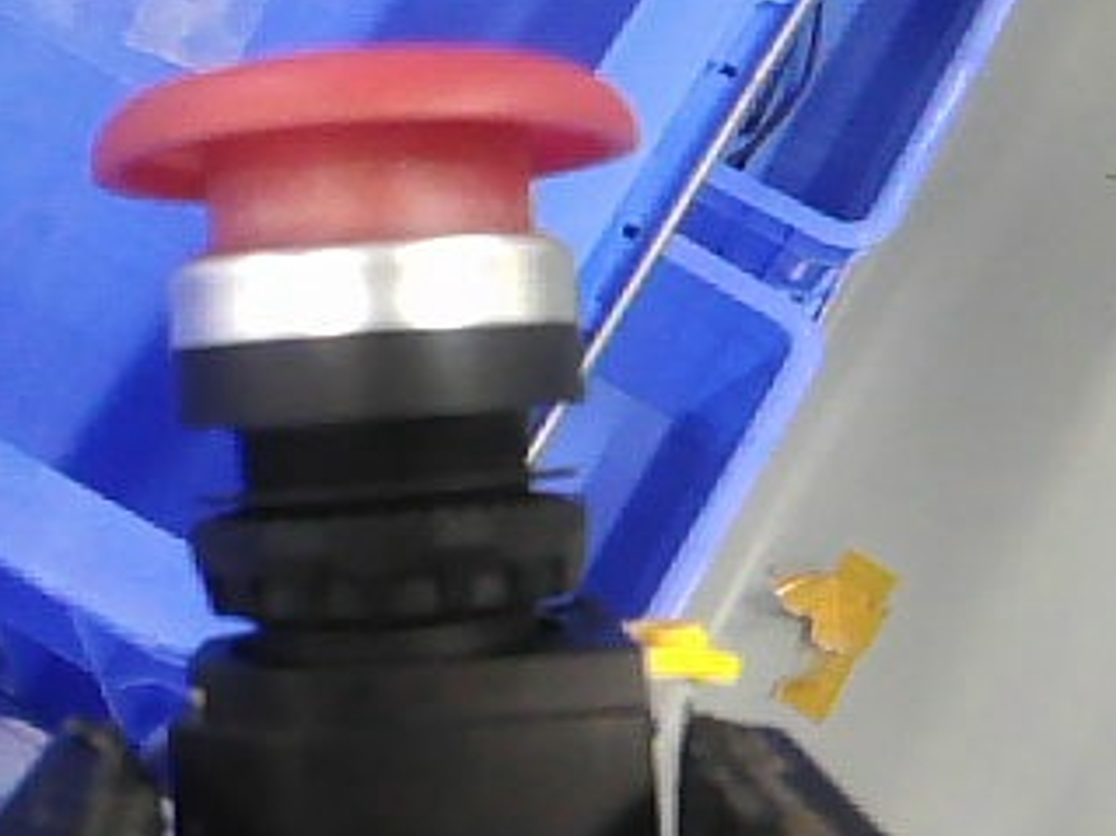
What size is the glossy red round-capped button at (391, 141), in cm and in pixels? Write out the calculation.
Real span ≈ 3.8 cm
Endpoints: (95, 165), (635, 123)
Apparent span = √((635 - 95)² + (165 - 123)²) = 542 px
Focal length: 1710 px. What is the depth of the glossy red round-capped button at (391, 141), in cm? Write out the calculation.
Depth = focal length × real span / apparent span = 1710 × 3.8 / 542 = 12.0 cm
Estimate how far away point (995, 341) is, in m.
1.335
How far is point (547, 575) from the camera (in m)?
0.118
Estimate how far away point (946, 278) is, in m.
1.358
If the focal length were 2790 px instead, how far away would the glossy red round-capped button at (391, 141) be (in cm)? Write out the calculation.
Depth = focal length × real span / apparent span = 2790 × 3.8 / 542 = 19.6 cm
